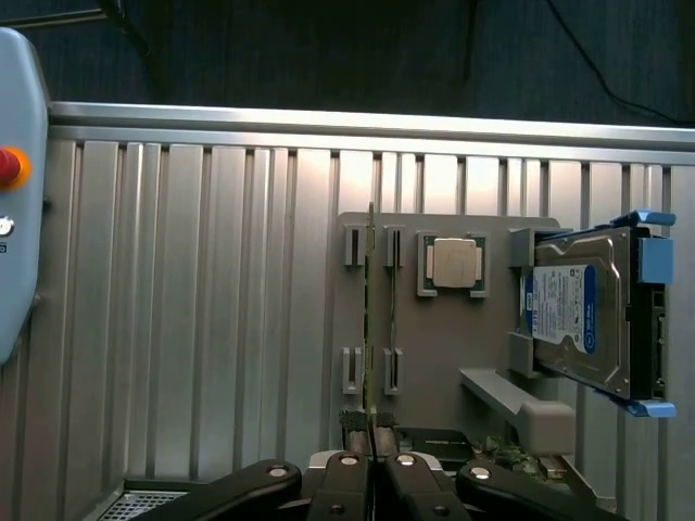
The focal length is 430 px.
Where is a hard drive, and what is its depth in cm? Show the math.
Pixel: (592, 303)
Endpoints: (591, 386), (598, 229)
Apparent size = sqrt((598 - 591)^2 + (386 - 229)^2) = 157 px
Actual size: about 10.3 cm
Distance from the camera = focal length * actual size / apparent size = 430 * 10.3 / 157 = 28.2 cm
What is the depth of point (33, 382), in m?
0.39
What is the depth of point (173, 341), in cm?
39.1
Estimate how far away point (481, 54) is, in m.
1.29
